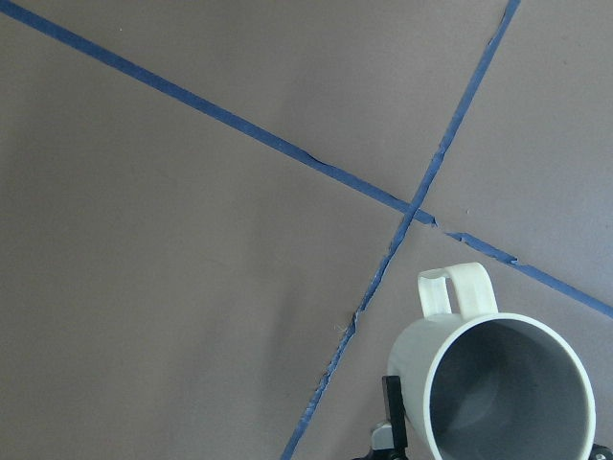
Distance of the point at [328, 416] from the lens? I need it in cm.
Relative to the camera, the point at [328, 416] sits at a depth of 43 centimeters.
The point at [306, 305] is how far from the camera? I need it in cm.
The distance between the lens and the point at [306, 305] is 41 centimeters.
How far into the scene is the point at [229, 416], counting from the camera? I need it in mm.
Relative to the camera, the point at [229, 416] sits at a depth of 410 millimeters.
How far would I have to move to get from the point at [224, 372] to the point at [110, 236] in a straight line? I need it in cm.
The point at [110, 236] lies at a distance from the point at [224, 372] of about 15 centimeters.
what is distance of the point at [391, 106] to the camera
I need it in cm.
The point at [391, 106] sits 39 centimeters from the camera.
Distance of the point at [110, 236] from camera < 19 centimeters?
no
